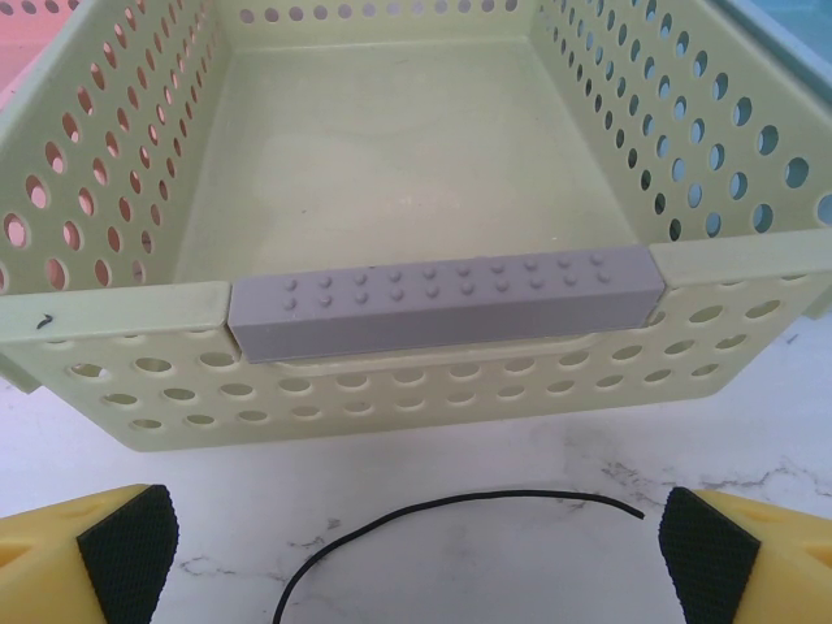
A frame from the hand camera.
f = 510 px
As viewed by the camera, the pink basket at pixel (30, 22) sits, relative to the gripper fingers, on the left.
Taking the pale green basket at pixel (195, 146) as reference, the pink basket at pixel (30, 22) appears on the left side in the photo.
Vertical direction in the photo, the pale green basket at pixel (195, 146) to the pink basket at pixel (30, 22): up.
